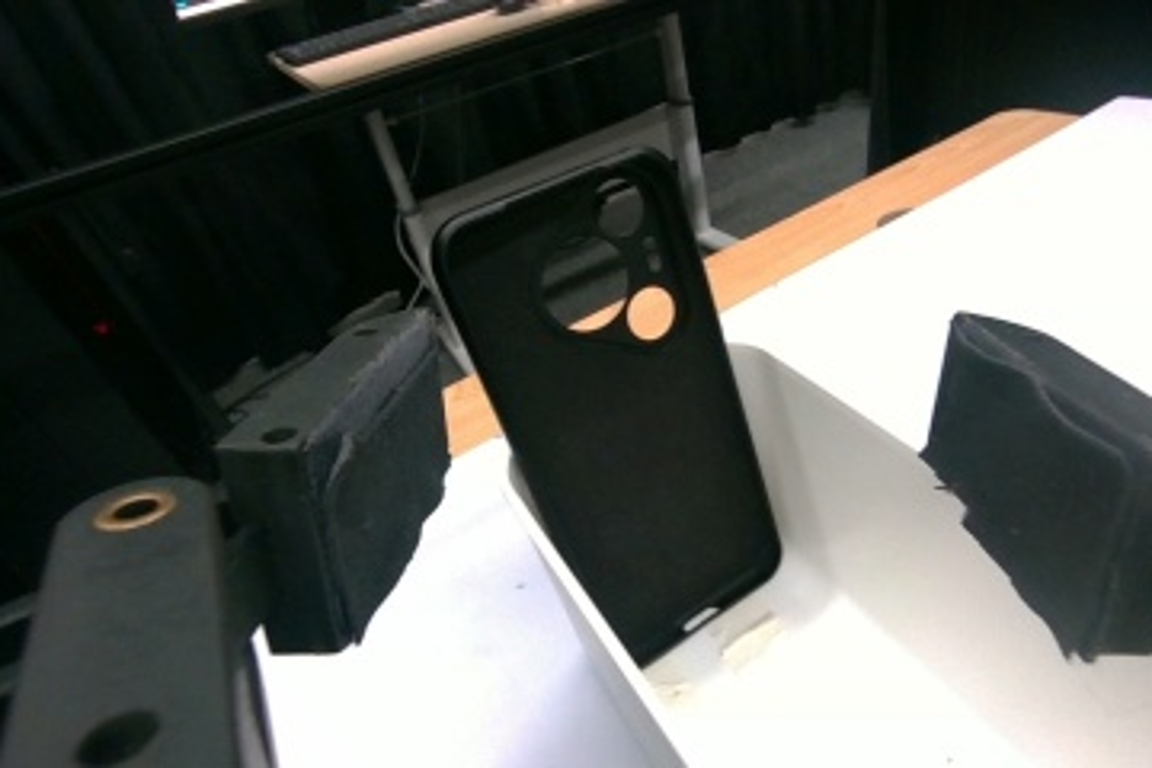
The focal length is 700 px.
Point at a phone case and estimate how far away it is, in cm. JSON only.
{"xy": [612, 388], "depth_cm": 21.8}
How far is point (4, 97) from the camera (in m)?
1.38
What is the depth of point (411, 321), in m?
0.10
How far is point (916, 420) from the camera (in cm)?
32.8
